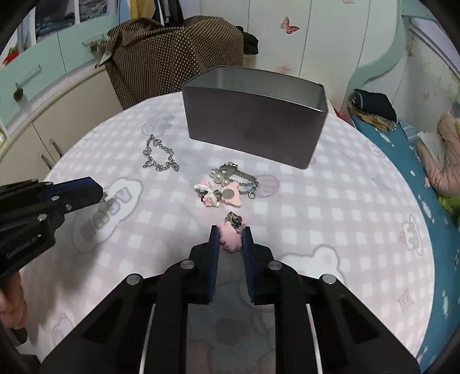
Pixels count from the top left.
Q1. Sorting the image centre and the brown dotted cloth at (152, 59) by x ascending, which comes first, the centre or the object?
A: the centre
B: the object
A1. B

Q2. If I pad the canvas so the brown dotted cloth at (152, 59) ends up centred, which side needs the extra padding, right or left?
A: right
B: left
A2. B

